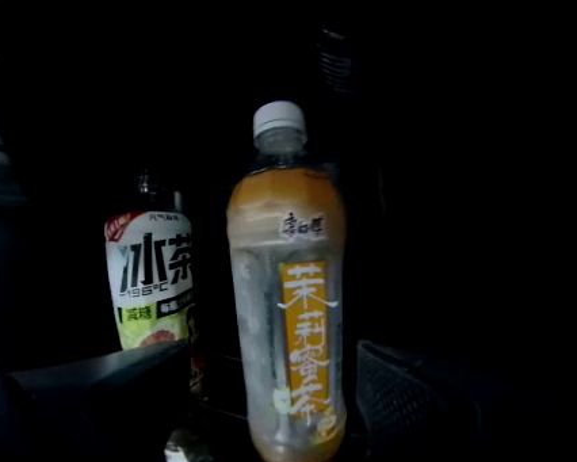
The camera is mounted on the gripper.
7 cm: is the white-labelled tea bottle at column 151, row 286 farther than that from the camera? yes
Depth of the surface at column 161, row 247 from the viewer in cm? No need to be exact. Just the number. 15
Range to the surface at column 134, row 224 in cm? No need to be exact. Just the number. 14
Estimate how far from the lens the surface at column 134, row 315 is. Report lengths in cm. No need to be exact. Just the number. 13
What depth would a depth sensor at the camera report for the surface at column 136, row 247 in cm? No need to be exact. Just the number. 14
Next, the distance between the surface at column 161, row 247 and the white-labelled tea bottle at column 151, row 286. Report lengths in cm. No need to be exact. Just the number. 3
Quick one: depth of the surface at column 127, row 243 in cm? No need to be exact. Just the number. 13
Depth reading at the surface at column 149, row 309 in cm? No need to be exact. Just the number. 14
